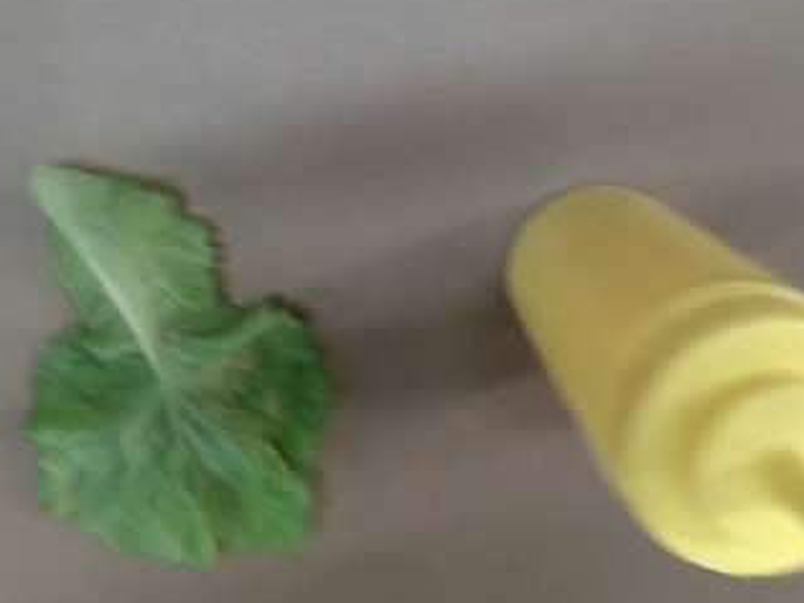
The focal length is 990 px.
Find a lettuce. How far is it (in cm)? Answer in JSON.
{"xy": [174, 395], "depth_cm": 36.5}
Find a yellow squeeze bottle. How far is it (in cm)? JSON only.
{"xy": [721, 413], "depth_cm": 20.2}
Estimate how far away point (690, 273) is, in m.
0.245
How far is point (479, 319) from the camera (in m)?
0.376
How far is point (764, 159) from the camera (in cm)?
35.5
